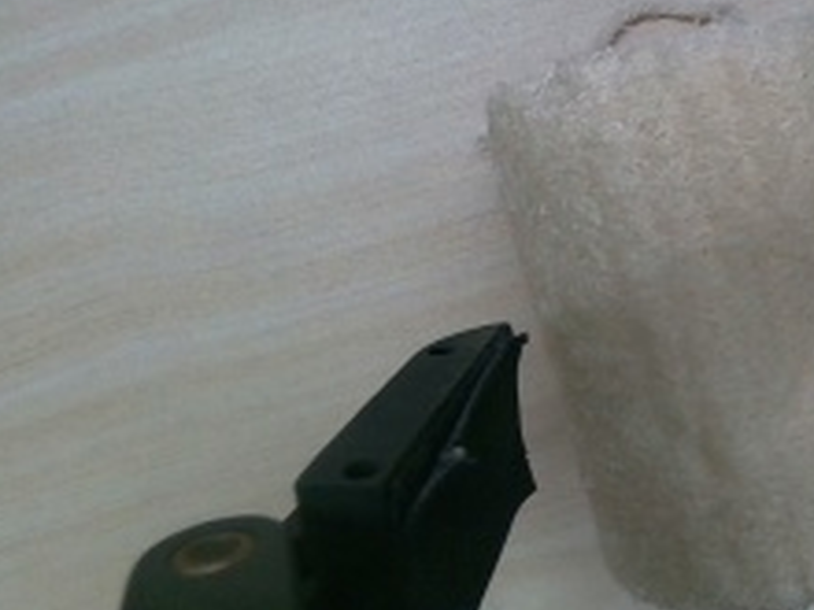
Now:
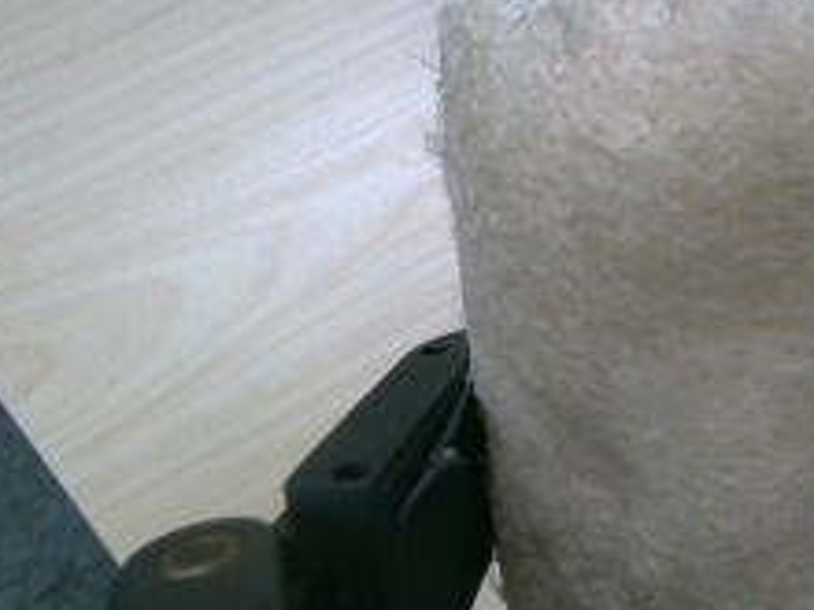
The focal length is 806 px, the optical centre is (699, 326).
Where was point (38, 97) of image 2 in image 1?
out of view
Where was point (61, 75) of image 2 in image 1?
out of view
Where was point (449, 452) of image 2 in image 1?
on the gripper
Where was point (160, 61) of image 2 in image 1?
out of view
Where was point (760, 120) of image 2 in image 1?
moved
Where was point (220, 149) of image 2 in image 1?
out of view
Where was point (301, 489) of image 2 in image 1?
on the gripper
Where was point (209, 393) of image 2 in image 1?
out of view
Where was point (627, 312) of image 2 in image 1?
moved
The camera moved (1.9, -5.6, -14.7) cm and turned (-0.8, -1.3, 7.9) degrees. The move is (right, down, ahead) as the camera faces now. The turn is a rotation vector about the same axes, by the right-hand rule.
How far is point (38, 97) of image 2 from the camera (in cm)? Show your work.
In image 1: out of view, so can't triangulate
Depth ≈ 25.7 cm
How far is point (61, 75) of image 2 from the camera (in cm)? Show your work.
In image 1: out of view, so can't triangulate
Depth ≈ 25.6 cm
